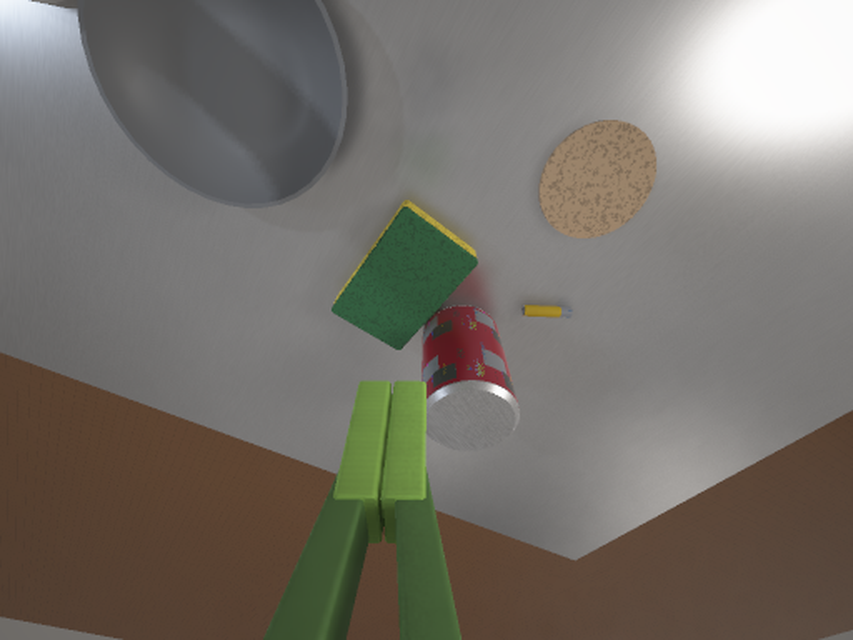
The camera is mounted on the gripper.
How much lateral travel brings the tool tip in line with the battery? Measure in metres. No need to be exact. Best guess: 0.12 m right.
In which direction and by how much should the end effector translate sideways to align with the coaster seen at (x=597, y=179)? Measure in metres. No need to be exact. About 0.14 m right.
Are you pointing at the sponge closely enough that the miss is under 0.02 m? Nope.
